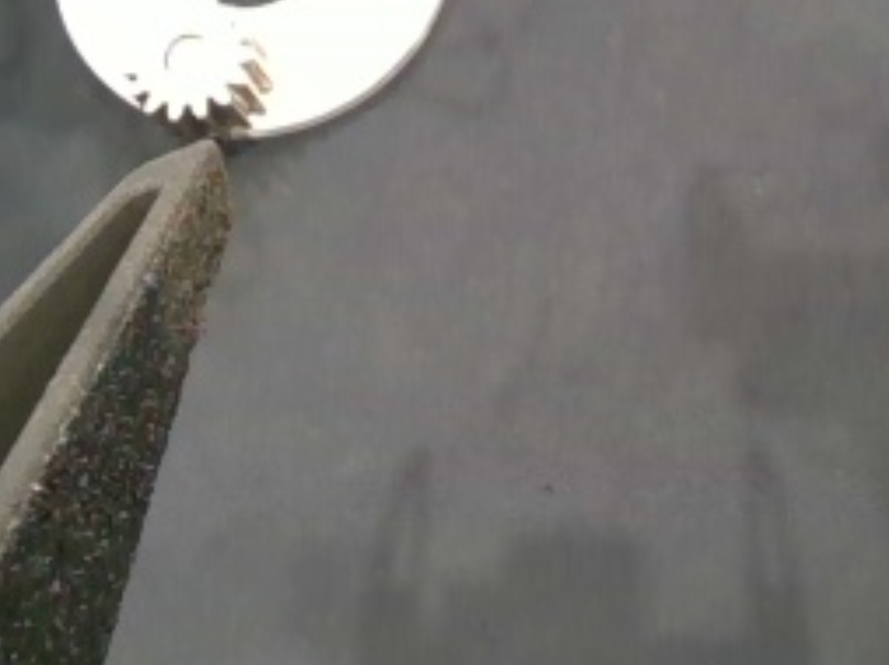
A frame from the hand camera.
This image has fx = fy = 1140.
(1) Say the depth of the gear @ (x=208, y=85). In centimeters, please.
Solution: Around 36.8 cm
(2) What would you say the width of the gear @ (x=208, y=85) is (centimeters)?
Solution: Around 3.9 cm
